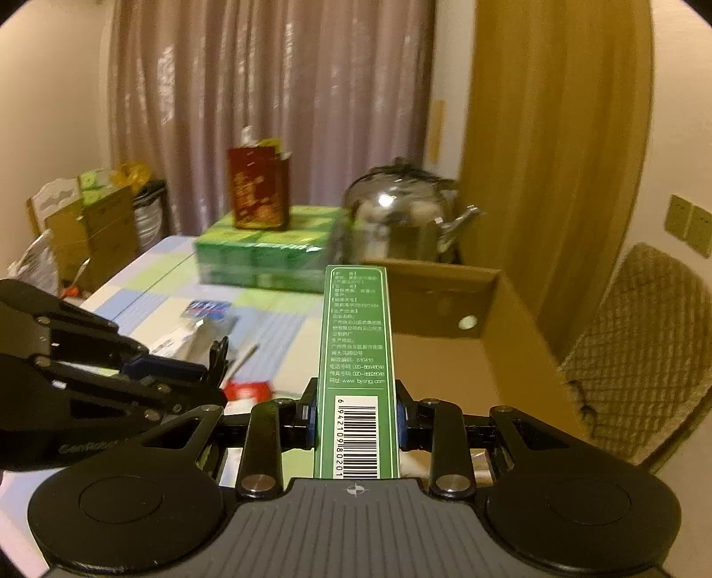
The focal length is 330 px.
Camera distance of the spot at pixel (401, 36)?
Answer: Approx. 1.068m.
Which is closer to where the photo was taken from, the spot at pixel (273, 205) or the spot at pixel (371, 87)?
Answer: The spot at pixel (273, 205).
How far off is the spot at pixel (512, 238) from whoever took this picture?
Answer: Approx. 0.700m.
